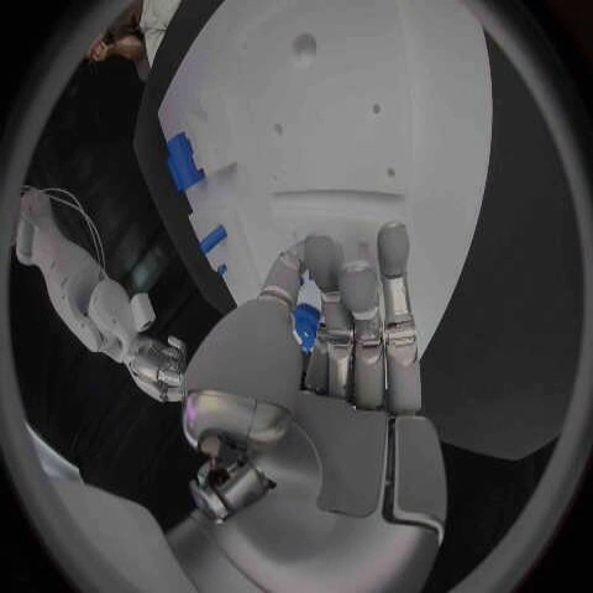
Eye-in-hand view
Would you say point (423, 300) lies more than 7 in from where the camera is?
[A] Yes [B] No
B
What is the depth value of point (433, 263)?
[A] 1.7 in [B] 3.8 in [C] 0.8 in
B
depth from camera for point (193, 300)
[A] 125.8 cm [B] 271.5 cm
A
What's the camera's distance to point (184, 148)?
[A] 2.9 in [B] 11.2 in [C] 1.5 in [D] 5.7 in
D
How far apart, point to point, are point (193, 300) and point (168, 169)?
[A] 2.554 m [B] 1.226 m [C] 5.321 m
B
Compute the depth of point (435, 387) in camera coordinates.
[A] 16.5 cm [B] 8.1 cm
A
